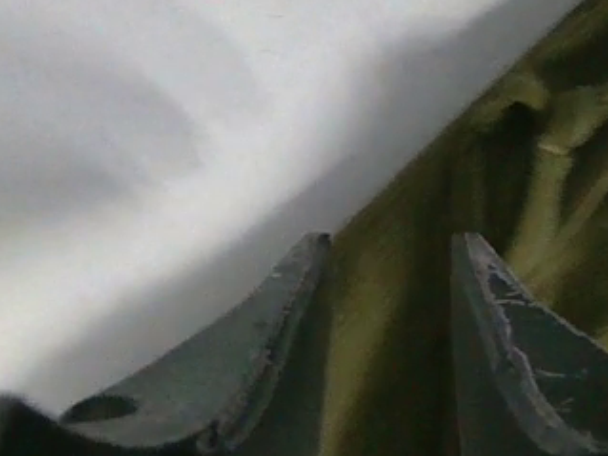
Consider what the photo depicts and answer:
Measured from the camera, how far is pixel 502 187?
0.574 ft

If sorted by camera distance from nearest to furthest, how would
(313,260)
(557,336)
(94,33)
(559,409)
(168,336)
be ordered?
(559,409), (557,336), (313,260), (94,33), (168,336)

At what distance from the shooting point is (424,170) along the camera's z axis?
6.98 inches

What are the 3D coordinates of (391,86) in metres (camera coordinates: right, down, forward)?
(0.020, -0.031, 0.178)

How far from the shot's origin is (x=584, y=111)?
171mm

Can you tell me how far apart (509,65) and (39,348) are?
118 millimetres

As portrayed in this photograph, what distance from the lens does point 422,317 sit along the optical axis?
18.0 centimetres

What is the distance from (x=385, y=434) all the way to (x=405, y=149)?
6.2cm

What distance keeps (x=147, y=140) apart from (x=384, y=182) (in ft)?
0.171

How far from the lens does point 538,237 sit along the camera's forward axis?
0.563 feet

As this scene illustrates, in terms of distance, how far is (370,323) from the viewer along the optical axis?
178 mm

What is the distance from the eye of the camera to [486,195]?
0.576 feet

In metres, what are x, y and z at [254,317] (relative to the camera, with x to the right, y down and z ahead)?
(-0.006, 0.011, 0.105)

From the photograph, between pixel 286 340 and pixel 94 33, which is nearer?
pixel 286 340

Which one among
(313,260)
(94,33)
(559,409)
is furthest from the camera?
(94,33)

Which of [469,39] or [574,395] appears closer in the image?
[574,395]

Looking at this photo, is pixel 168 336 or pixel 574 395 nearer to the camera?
pixel 574 395

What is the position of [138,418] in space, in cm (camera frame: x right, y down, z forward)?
(-1.4, 1.6, 7.4)

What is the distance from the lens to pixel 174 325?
17.1 centimetres

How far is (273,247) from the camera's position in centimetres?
17.6

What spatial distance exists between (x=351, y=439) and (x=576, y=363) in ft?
0.328

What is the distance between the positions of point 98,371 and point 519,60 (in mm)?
113
